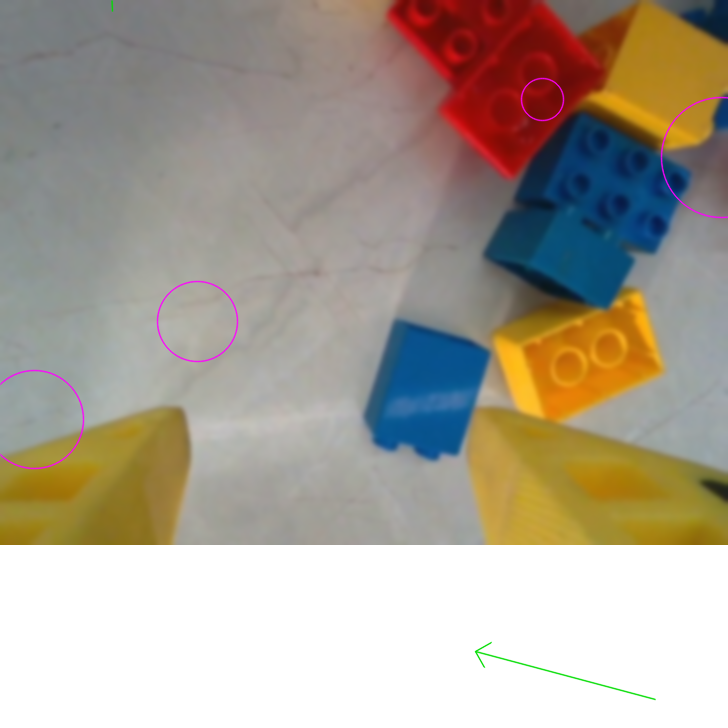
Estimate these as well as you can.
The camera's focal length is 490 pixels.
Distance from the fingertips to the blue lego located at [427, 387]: 7.8 centimeters.
